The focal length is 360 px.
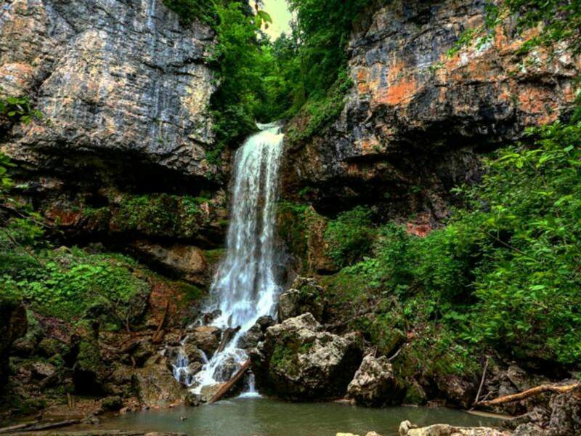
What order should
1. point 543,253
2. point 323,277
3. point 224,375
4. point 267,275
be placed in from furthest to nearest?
1. point 267,275
2. point 323,277
3. point 224,375
4. point 543,253

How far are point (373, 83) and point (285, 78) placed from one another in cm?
988

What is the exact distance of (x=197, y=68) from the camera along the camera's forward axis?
1509cm

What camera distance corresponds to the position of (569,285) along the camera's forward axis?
120 inches

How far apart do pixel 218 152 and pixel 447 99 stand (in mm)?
8876

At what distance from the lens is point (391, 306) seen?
28.4 ft

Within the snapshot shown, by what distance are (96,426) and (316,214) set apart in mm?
9896

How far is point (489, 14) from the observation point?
173 inches

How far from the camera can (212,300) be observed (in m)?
13.2

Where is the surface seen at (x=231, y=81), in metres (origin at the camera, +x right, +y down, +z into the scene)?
(-2.72, -6.29, 16.41)

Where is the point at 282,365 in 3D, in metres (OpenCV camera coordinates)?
(-0.15, 2.97, 7.16)

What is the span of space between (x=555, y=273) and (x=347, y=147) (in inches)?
408

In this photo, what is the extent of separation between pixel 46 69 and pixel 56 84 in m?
0.73

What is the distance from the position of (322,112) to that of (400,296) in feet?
25.9

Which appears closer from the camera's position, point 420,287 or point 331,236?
point 420,287

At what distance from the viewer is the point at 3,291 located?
5898 millimetres

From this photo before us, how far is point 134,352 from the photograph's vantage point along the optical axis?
908 centimetres

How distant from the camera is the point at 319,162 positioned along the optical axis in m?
13.8

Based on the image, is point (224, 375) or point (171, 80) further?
point (171, 80)

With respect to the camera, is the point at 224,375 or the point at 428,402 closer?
the point at 428,402

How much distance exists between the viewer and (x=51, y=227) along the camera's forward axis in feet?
9.71

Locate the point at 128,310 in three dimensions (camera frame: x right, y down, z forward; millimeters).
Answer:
(-5155, 2941, 11336)

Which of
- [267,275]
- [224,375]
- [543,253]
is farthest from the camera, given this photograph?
[267,275]
